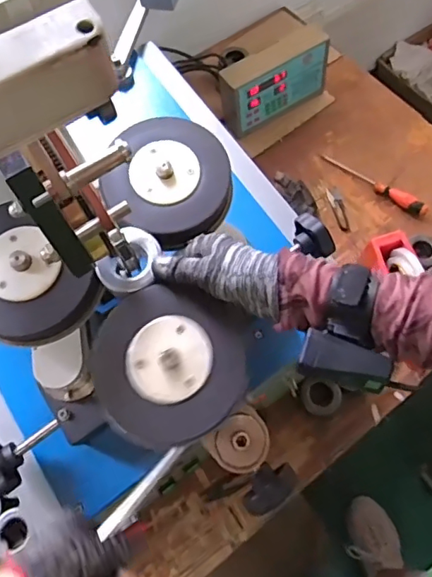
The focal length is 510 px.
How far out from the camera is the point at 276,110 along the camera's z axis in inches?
39.55

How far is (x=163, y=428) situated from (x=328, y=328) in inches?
6.71

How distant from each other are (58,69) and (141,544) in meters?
0.768

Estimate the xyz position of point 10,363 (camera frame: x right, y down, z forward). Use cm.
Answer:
(-26.8, 9.2, 70.4)

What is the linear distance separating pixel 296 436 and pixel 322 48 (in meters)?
0.704

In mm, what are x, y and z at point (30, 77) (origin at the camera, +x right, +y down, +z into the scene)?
(-58, -65, 151)

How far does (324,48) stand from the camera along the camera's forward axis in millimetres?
947

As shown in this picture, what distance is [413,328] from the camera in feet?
1.315

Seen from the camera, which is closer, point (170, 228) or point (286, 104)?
point (170, 228)

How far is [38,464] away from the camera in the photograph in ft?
2.184

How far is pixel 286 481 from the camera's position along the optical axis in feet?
1.980

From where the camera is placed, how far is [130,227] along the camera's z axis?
493 millimetres

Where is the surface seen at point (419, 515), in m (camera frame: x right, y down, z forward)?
(0.486, 0.523, 1.332)

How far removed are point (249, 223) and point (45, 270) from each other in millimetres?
350

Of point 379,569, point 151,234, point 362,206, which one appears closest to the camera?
point 151,234

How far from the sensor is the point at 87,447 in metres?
0.665

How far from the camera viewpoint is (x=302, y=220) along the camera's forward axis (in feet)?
2.196

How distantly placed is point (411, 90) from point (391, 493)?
1.156m

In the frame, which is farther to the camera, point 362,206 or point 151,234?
point 362,206

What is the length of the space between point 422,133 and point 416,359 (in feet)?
2.388

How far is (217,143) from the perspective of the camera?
522 millimetres

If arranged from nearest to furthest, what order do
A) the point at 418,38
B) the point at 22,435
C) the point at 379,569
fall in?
the point at 22,435 → the point at 379,569 → the point at 418,38

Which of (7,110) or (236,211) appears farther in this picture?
(236,211)
